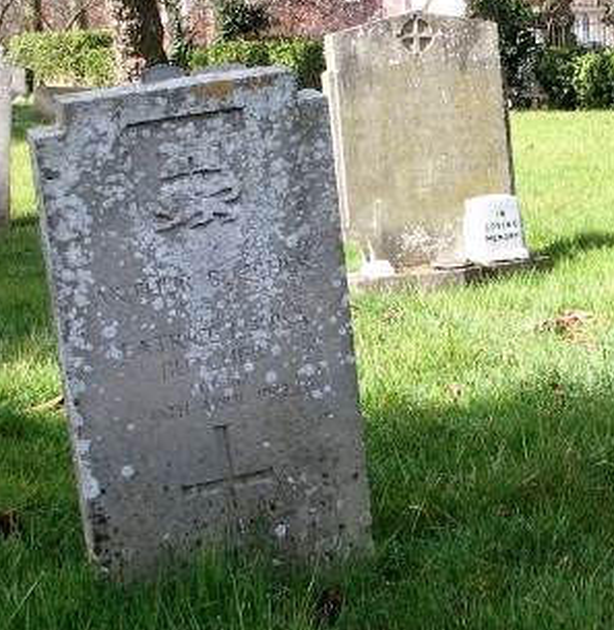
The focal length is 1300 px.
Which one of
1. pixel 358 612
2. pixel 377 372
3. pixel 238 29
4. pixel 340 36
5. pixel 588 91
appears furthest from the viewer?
pixel 238 29

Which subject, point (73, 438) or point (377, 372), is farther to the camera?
point (377, 372)

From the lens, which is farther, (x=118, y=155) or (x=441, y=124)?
(x=441, y=124)

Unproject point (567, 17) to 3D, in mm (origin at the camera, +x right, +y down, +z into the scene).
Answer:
(6416, -7311, 31231)

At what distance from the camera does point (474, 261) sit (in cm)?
770

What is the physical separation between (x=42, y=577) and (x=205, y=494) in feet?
1.52

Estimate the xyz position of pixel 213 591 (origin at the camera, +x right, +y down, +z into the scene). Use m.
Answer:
(-0.23, 0.69, 3.35)

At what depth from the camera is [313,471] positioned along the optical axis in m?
3.59

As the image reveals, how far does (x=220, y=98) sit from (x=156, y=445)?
93 cm

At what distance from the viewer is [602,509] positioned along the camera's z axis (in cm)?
391

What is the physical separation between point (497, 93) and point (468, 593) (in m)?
5.25

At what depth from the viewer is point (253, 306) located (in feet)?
11.4

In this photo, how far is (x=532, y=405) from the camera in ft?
16.0

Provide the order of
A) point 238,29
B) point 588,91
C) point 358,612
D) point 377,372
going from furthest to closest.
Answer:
point 238,29 → point 588,91 → point 377,372 → point 358,612

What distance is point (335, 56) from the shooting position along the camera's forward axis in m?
7.80

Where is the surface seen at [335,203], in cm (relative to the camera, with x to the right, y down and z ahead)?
(8, -31, 353)

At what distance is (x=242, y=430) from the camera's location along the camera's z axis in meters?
3.53

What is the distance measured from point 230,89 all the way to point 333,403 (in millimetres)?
903

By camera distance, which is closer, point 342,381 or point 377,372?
point 342,381

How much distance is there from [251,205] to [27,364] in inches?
104

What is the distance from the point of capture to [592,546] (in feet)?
11.8

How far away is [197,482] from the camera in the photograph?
3.51m

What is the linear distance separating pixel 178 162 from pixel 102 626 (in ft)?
3.77
